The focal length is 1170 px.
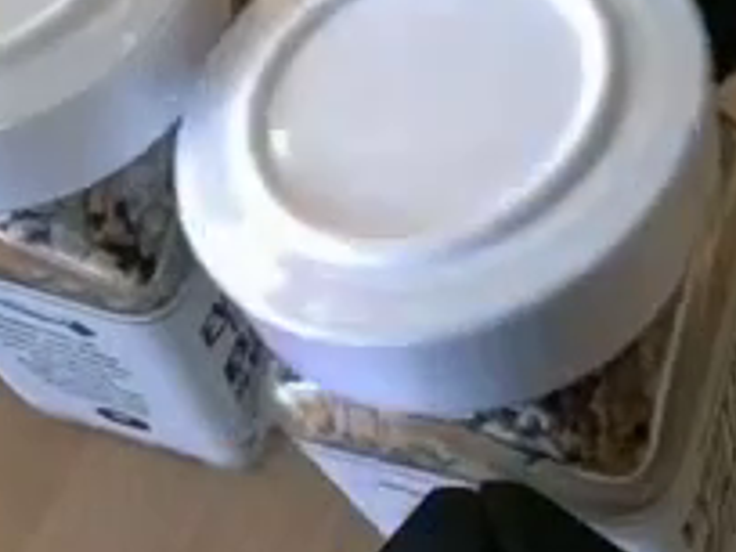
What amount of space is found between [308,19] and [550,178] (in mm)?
27

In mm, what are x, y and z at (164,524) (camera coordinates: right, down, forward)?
(-34, 41, 190)

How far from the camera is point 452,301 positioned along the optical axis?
8.4cm

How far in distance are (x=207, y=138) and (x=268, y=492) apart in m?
0.11

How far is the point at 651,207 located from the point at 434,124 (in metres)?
0.02

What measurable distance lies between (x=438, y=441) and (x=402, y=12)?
0.04 m

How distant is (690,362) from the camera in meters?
0.11

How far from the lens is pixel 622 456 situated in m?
0.10

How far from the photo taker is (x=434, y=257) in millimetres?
86

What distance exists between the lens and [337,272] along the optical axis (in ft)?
0.28

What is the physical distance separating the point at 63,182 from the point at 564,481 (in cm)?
5.2

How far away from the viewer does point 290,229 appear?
8.9cm

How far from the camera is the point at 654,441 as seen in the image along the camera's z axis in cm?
10.5

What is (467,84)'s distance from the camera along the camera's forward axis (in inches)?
3.68

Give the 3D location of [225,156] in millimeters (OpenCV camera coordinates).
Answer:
(-11, -10, 95)

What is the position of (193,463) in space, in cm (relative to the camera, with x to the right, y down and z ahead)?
(-2.9, 3.1, 19.4)

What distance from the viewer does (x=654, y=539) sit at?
115 millimetres

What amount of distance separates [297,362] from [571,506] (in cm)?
3.1
